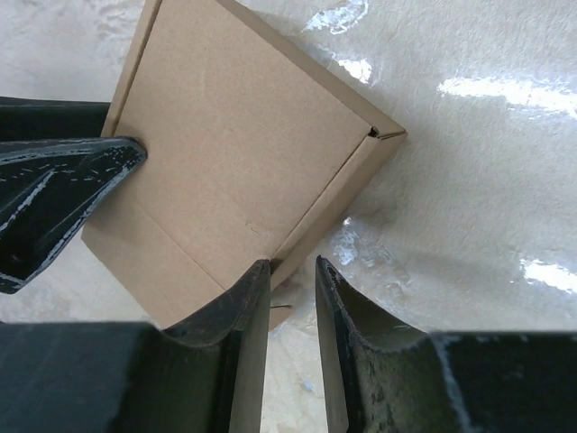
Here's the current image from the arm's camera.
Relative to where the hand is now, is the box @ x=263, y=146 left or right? left
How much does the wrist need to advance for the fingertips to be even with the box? 2.8 centimeters
